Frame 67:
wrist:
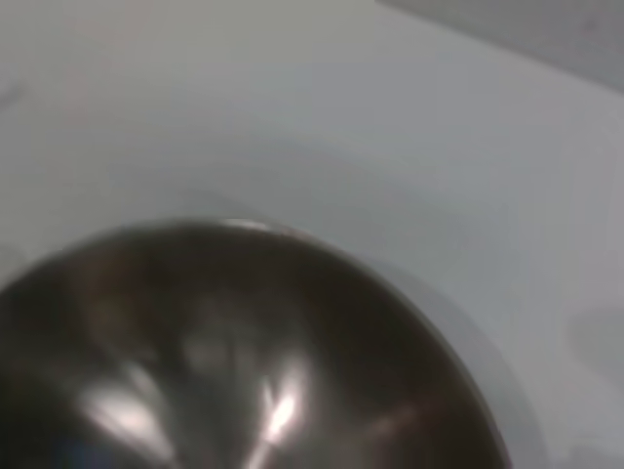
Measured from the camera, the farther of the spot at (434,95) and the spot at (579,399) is the spot at (434,95).
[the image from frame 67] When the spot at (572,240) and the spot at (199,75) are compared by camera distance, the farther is the spot at (199,75).
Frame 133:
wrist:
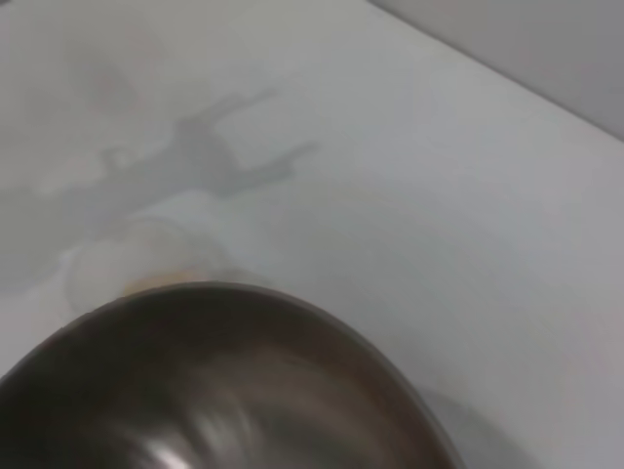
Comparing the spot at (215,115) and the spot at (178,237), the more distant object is the spot at (215,115).
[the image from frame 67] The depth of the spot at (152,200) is 0.331m.
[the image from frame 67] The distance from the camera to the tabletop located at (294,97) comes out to 0.360m.
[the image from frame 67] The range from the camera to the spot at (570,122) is 0.347m.
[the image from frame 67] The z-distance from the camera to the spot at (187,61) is 0.373m.
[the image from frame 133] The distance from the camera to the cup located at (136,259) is 0.390m.
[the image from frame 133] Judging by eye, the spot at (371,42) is 0.494m from the camera.
